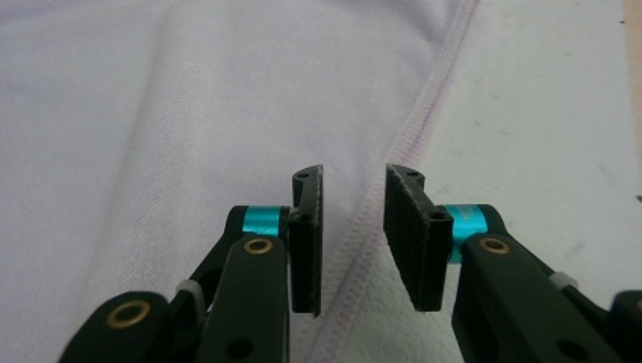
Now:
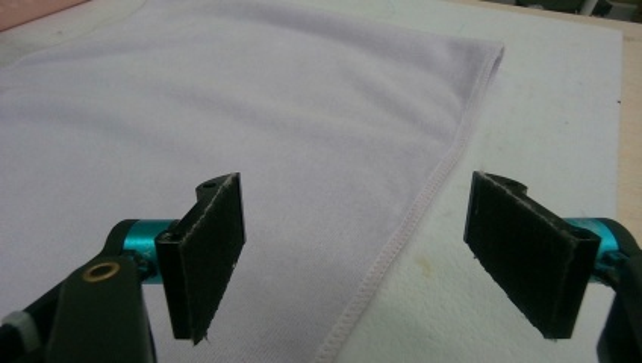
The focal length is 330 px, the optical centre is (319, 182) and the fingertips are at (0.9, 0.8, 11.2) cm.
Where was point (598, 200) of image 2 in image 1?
[616, 148]
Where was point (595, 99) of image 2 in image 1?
[596, 21]
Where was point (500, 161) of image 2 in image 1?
[497, 112]
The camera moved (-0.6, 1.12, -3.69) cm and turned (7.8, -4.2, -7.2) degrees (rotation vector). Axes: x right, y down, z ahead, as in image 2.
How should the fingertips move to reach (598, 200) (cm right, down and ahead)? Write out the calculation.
Match in image 1: (616, 148)
Lens distortion: small
Without the rotation = (616, 148) rotated by (-7.8, 4.2, 7.2) degrees = (663, 234)
Shift in x = 663 - 598 = 65 px
Pixels from centre = 663 - 319 = 344 px
Depth = (focal length * move right - pixels from centre * move ahead) / shift = (330 * (-0.6) - 344 * (-3.69)) / 65 = (-198 - (-1269.36)) / 65 = 1071.36 / 65 = 16.5 cm
Right of the camera ~ 14.1 cm
Down from the camera ~ 0.9 cm
Offset = (right, down, depth) - fingertips = (14.1, 0.9, 16.5) - (0.9, 0.8, 11.2) = (13.2, 0.1, 5.3) cm
Between the fingers? no
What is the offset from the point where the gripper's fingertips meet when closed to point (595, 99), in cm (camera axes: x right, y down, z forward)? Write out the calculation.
Match in image 1: (596, 21)
Lens distortion: small
Without the rotation = (596, 21) rotated by (-7.8, 4.2, 7.2) degrees = (640, 102)
Shift in x = 640 - 595 = 45 px
Pixels from centre = 640 - 319 = 321 px
Depth = (focal length * move right - pixels from centre * move ahead) / shift = (330 * (-0.6) - 321 * (-3.69)) / 45 = (-198 - (-1184.49)) / 45 = 986.49 / 45 = 21.9 cm
Right of the camera ~ 18.6 cm
Down from the camera ~ -5.6 cm
Offset = (right, down, depth) - fingertips = (18.6, -5.6, 21.9) - (0.9, 0.8, 11.2) = (17.7, -6.4, 10.7) cm
Between the fingers? no
